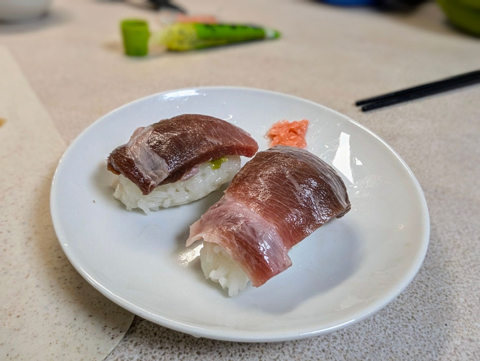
[request] For this image, determine the depth of the green tube cap.
A: 32.8 in
B: 15.6 in
[reply] B
[request] Which is the closer of the two, the tuna nigiri sushi at pixel (267,215) or the green wasabi tube?
A: the tuna nigiri sushi
B: the green wasabi tube
[reply] A
[request] In this image, is the white round plate over 20 in away from the camera?
A: Yes
B: No
[reply] B
[request] What's the camera's distance to point (421,160)?
A: 5.6 in
B: 12.0 in
[reply] B
